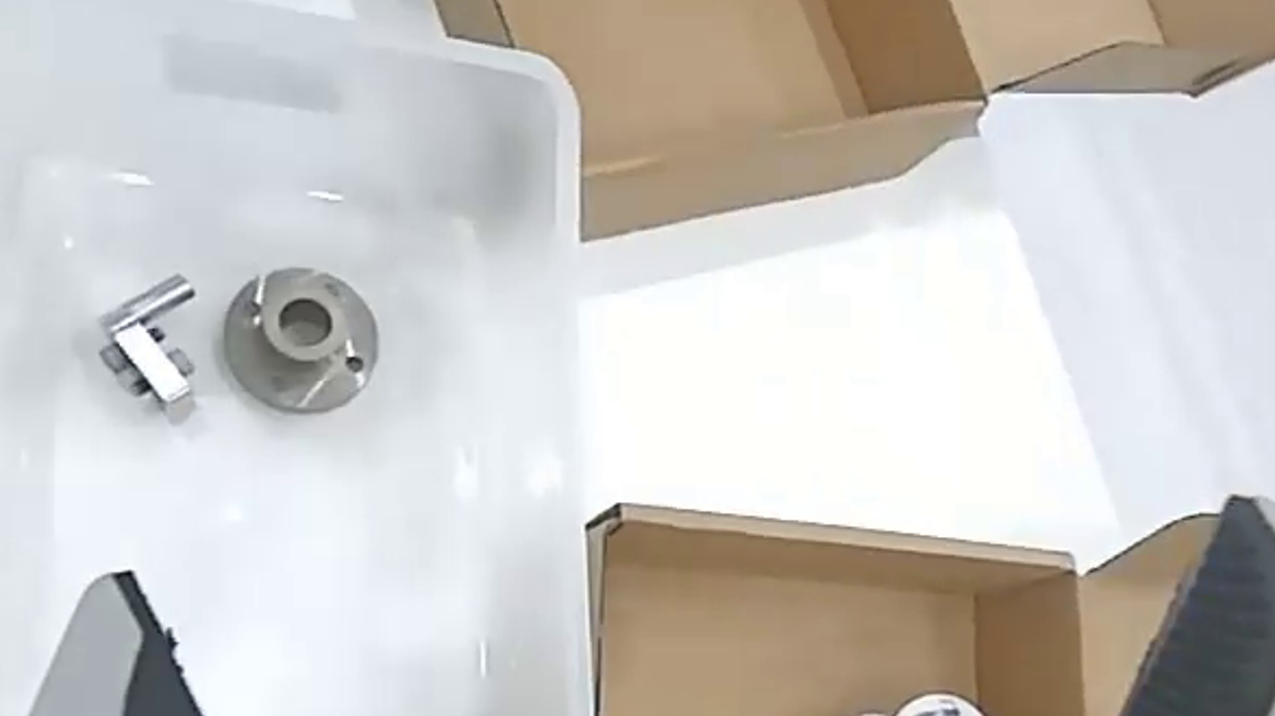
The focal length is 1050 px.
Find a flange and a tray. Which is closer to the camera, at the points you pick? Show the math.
Flange: at (296, 344), depth ≈ 39.1 cm
Tray: at (225, 40), depth ≈ 33.7 cm
Depths: 33.7 < 39.1
Answer: tray
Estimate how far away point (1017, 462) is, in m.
0.522
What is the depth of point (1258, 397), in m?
1.464
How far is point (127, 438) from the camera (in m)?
0.370
